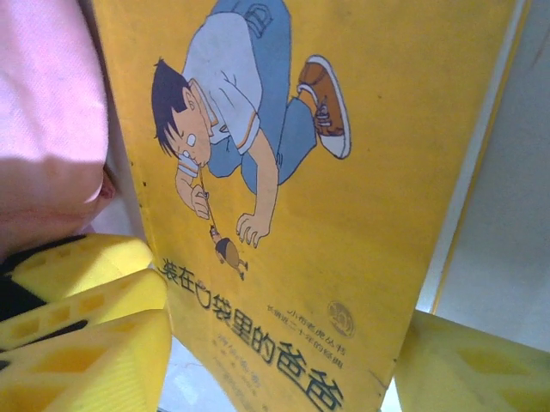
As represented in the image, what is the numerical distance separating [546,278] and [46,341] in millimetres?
127

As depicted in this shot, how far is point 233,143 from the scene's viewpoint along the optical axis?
0.104 m

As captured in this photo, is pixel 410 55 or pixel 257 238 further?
pixel 257 238

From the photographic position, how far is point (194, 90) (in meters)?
0.108

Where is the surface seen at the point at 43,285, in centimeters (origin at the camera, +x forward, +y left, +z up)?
(15.6, 10.7, -3.7)

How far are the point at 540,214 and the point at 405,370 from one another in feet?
0.177

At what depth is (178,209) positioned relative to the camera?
146 mm

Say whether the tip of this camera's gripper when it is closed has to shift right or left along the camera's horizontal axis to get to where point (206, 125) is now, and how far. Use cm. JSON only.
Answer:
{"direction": "left", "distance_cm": 2.3}

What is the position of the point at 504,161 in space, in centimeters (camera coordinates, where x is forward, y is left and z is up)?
(8.7, -6.0, 1.2)

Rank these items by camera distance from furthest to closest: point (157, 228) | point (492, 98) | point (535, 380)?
1. point (157, 228)
2. point (492, 98)
3. point (535, 380)

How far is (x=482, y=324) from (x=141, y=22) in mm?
152

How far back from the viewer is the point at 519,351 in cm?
6.9

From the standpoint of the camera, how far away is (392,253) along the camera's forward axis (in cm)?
7.5

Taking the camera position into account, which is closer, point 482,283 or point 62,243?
point 482,283

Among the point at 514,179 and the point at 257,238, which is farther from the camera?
the point at 257,238

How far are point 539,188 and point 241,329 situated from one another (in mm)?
112

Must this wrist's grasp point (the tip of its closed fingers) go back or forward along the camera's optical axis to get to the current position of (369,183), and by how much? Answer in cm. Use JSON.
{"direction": "back", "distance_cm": 2.0}

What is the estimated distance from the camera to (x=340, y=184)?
7.9 centimetres

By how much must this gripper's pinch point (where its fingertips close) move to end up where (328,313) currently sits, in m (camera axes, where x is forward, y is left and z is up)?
(0.003, -0.014, 0.003)

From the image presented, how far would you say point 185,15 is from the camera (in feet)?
0.326

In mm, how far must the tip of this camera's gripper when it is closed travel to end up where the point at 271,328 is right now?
31

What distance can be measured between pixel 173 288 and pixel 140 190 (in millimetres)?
57

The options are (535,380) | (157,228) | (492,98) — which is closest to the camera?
(535,380)

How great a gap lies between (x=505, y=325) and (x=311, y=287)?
0.209 ft

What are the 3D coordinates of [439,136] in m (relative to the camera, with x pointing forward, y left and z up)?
(0.062, -0.031, 0.013)

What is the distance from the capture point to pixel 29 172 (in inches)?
5.71

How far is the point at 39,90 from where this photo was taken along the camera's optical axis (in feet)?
0.433
